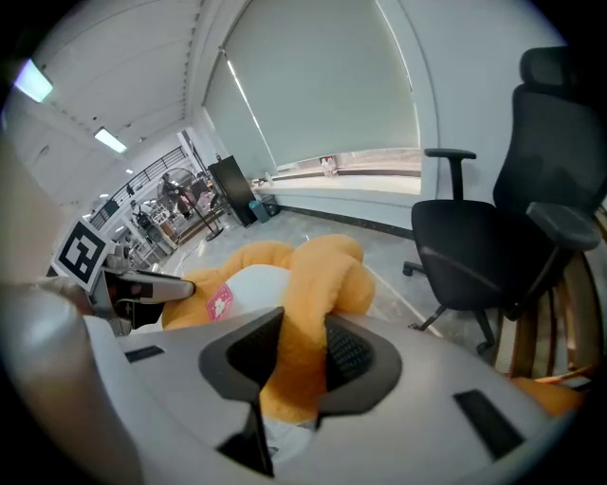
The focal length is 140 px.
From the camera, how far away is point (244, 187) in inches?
74.92

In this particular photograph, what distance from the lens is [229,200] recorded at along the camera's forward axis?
1807 millimetres

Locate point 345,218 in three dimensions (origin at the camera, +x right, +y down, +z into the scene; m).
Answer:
(0.387, -0.207, 1.281)

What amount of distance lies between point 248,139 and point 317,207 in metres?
1.56

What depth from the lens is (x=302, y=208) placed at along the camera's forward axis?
1.70 meters

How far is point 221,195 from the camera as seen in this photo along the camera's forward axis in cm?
191.0

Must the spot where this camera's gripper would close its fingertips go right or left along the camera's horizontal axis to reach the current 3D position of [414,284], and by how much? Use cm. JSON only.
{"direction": "right", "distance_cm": 64.1}

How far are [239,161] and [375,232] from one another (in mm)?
2763

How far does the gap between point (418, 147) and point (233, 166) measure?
2035 millimetres

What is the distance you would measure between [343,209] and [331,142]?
58.1 cm

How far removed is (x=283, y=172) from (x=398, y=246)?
5.724 feet

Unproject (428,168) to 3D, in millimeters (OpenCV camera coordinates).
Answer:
(637, -372, 548)

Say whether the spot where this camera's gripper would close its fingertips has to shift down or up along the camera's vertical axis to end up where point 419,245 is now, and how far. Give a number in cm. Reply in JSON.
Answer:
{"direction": "up", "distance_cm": 3.5}

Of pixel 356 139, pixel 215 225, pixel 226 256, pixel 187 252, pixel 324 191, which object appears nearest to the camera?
pixel 356 139

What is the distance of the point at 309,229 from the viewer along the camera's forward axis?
4.803 feet

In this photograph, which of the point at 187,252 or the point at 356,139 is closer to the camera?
the point at 356,139

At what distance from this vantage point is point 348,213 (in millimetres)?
1204

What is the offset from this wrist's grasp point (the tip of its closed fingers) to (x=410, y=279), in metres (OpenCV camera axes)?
(0.629, 0.177, 0.602)

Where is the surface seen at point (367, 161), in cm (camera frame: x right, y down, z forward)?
(54.1, -67.3, 106.5)

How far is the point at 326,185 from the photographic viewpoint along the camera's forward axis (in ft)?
4.01

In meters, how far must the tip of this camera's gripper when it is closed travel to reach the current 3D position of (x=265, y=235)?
1.66

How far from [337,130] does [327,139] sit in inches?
5.11

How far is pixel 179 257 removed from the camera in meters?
2.34

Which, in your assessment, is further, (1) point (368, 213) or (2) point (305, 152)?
(2) point (305, 152)

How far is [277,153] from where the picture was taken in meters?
1.60

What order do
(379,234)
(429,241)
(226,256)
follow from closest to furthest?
(429,241) → (379,234) → (226,256)
